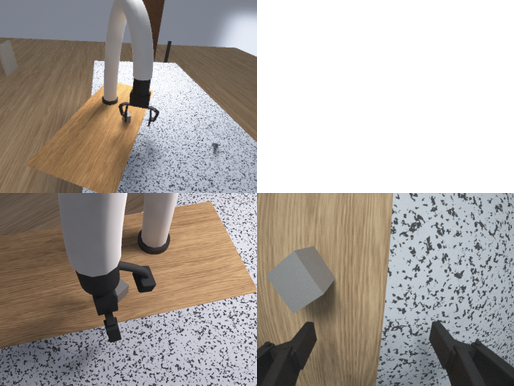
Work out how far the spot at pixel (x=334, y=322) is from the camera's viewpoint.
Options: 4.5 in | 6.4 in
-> 6.4 in
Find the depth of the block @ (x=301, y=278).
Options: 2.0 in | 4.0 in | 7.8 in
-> 4.0 in
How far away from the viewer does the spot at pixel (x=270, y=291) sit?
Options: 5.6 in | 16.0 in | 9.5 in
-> 5.6 in
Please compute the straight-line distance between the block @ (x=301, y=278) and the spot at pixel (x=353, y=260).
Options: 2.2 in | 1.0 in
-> 2.2 in
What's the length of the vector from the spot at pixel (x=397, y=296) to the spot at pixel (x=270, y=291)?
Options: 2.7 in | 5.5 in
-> 5.5 in
